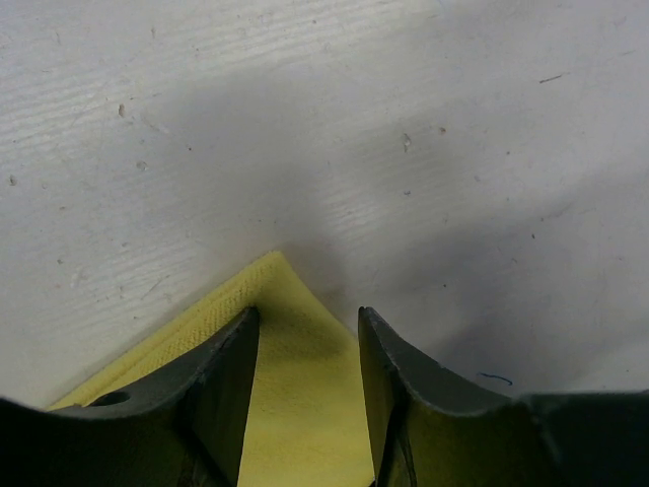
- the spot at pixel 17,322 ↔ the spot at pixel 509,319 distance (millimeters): 212
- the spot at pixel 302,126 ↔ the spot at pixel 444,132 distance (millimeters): 56
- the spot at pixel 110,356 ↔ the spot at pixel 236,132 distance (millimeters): 106
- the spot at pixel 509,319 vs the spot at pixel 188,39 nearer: spot at pixel 188,39
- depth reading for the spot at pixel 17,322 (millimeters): 149
